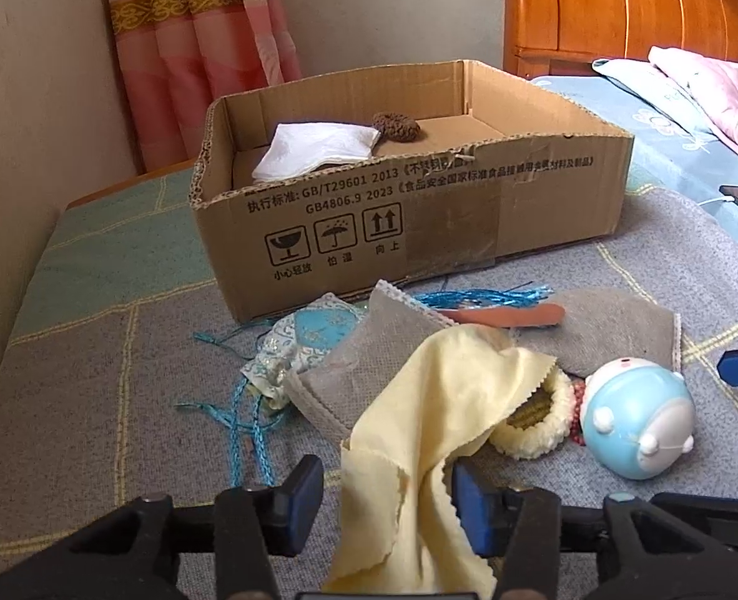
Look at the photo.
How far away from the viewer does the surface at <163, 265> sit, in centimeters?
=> around 30.2 cm
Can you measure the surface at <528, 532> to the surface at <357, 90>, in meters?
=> around 0.421 m
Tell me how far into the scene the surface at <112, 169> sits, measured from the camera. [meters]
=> around 0.613 m
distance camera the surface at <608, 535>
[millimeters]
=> around 74 mm
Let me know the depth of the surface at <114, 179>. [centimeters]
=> around 62.3 cm
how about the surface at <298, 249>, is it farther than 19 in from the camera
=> no
